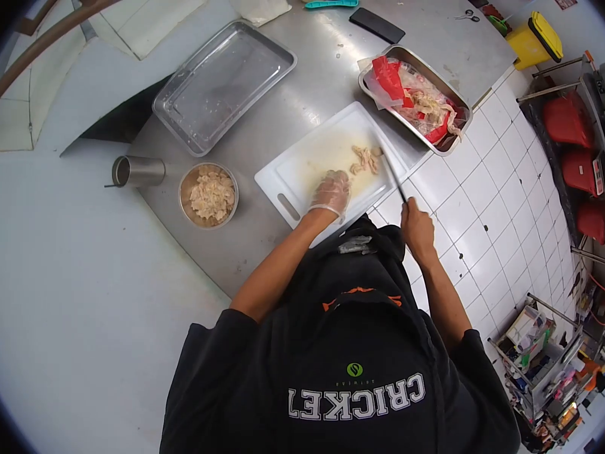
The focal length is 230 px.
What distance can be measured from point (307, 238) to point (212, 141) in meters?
0.389

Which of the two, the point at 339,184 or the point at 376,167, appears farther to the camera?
the point at 376,167

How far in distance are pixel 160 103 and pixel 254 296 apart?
63.4 cm

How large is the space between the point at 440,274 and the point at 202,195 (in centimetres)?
59.8

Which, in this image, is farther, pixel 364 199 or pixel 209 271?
pixel 209 271

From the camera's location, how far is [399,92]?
1.487 ft

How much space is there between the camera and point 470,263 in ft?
4.789

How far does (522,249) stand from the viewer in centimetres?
137.7

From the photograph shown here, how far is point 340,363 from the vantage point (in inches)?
7.80

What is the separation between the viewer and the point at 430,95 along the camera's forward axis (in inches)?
19.79

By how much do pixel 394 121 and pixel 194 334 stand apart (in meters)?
0.677

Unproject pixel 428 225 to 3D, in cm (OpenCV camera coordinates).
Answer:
(29.4, -0.2, 48.6)

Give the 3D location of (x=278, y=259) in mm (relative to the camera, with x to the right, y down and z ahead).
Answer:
(-44, 60, 429)

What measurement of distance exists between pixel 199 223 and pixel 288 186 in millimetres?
268

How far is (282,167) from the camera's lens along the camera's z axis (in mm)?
586

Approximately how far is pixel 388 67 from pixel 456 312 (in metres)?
0.600

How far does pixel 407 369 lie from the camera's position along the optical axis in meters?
0.183

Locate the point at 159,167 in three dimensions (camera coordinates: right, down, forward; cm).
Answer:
(-44.8, -18.4, 60.7)

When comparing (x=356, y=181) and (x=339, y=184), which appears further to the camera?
(x=356, y=181)

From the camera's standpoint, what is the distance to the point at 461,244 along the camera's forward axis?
143.7cm

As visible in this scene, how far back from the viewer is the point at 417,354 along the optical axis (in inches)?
7.87
